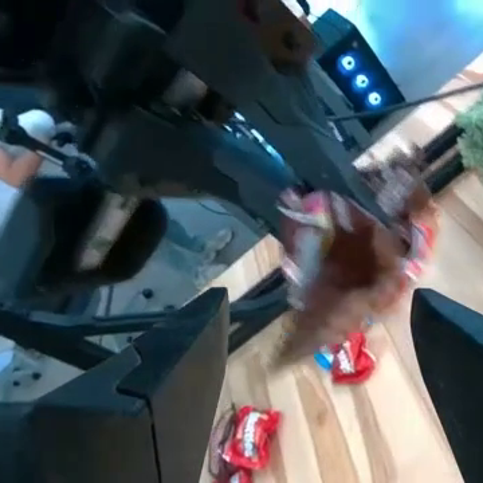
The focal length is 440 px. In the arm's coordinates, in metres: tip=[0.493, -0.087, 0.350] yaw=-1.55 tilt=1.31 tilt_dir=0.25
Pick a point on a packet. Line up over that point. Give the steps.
Packet: at (349, 252)
Going straight down, the gripper lands at: (333, 313)
Error right in the picture ≈ 0.010 m
Error up in the picture ≈ 0.009 m
Picture right, in the arm's axes = (cos(yaw), sin(yaw)) = (cos(-1.55), sin(-1.55)) = (0.021, -1.000)
Picture up, in the arm's axes = (-sin(yaw), cos(yaw)) = (1.000, 0.021)
Move = error right * picture right + error up * picture up = 0.010 * (0.021, -1.000) + 0.009 * (1.000, 0.021) = (0.009, -0.010) m
New position = tip + move = (0.493, -0.087) + (0.009, -0.010) = (0.502, -0.097) m
Length of the move = sqrt(0.009^2 + (-0.010)^2) = 0.013 m
Lined up before moving (within 0.02 m)? 0.013 < 0.02, so yes
